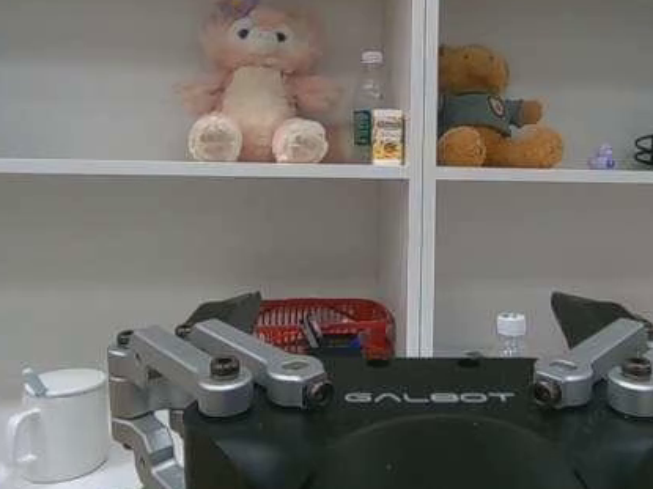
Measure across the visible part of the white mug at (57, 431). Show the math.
Actual span ≈ 11.3 cm
Endpoints: (57, 371), (57, 480)
Span in pixels = 480 - 371 = 109 px
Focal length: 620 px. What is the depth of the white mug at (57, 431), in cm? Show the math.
Depth = focal length × actual span / span in pixels = 620 × 11.3 / 109 = 64.3 cm
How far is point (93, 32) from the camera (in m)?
1.003
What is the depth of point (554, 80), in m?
1.149
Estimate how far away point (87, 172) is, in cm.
76.9
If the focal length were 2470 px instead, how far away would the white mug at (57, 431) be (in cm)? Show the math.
Depth = focal length × actual span / span in pixels = 2470 × 11.3 / 109 = 256.1 cm
